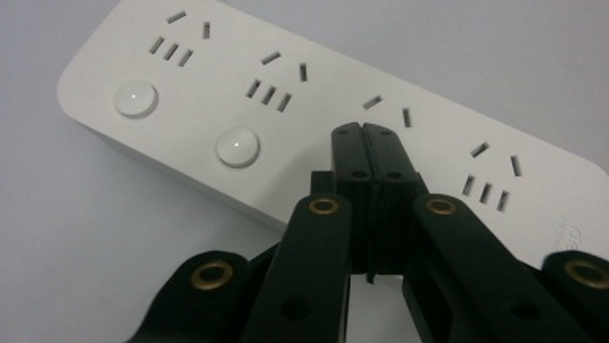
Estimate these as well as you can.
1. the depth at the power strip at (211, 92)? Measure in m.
Its depth is about 0.126 m.
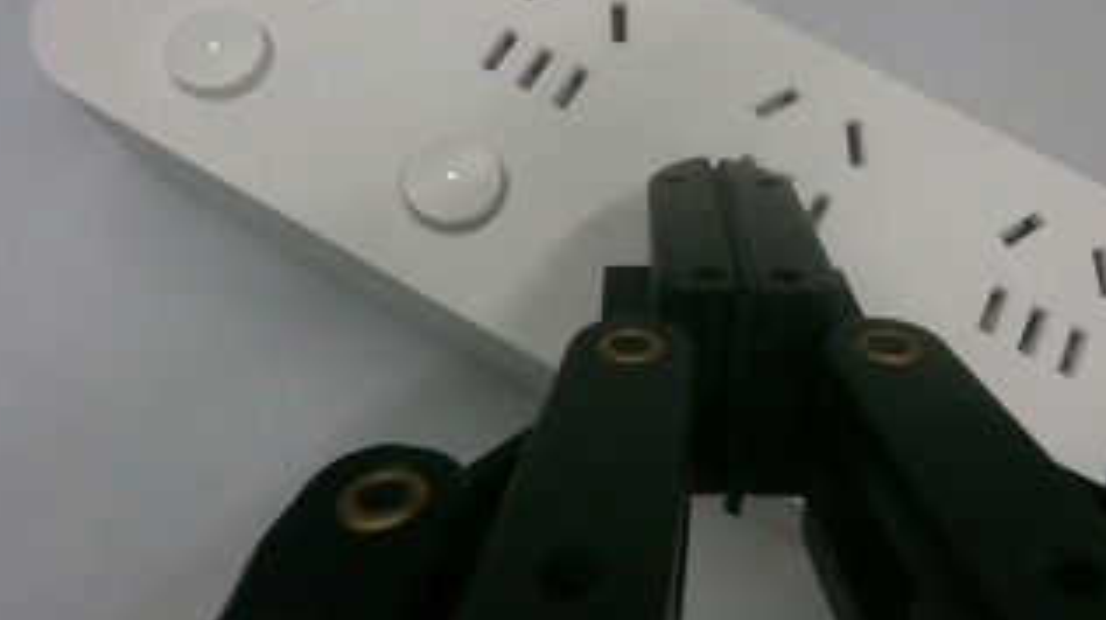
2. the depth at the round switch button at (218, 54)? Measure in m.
Its depth is about 0.113 m.
